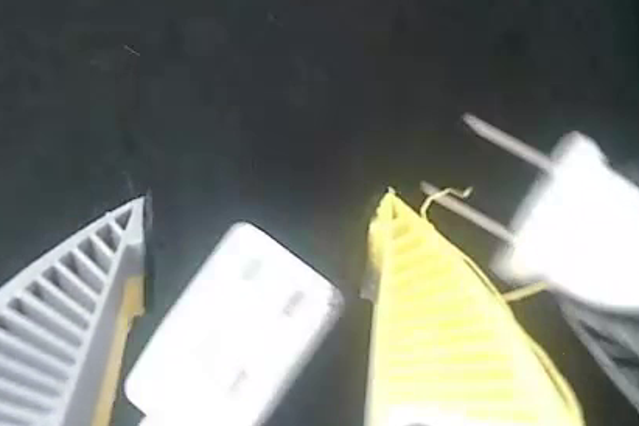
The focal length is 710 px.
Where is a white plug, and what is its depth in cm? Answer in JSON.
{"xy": [255, 313], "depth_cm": 16.3}
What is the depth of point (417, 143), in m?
0.198
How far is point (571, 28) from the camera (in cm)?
21.0
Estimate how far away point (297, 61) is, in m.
0.207
